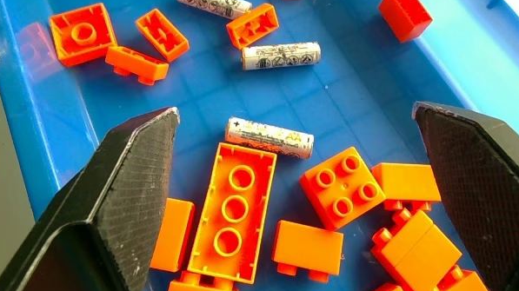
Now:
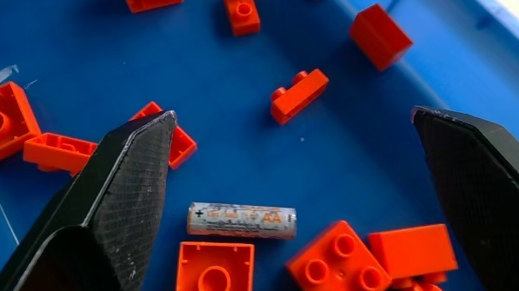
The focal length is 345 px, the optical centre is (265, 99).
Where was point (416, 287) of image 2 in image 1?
[405, 210]
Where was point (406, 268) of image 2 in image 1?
[398, 193]
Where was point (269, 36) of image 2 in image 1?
[310, 2]
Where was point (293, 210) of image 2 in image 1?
[311, 136]
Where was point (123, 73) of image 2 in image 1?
[186, 13]
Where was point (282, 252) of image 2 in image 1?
[298, 167]
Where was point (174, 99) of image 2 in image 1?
[225, 39]
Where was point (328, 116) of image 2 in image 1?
[351, 71]
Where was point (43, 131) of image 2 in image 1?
[119, 44]
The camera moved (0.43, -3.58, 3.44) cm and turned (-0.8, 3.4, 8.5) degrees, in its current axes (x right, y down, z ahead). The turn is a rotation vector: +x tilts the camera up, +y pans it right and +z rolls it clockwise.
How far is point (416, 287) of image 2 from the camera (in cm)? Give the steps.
Match in image 1: (405, 210)
Lens distortion: small
With the camera's turn undone = (405, 210) rotated by (0.8, -3.4, -8.5) degrees = (395, 182)
Disparity in y = 182 - 287 = -105 px
Pixels from centre = 182 - 99 = 83 px
Depth = (focal length * move down - pixels from centre * move ahead) / disparity = (345 * (-3.58) - 83 * 3.44) / (-105) = (-1235.1 - 285.52) / (-105) = -1520.62 / (-105) = 14.5 cm
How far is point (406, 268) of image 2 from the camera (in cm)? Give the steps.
Match in image 1: (398, 193)
Lens distortion: small
With the camera's turn undone = (398, 193) rotated by (0.8, -3.4, -8.5) degrees = (386, 167)
Disparity in y = 167 - 268 = -101 px
Pixels from centre = 167 - 99 = 68 px
Depth = (focal length * move down - pixels from centre * move ahead) / disparity = (345 * (-3.58) - 68 * 3.44) / (-101) = (-1235.1 - 233.92) / (-101) = -1469.02 / (-101) = 14.5 cm
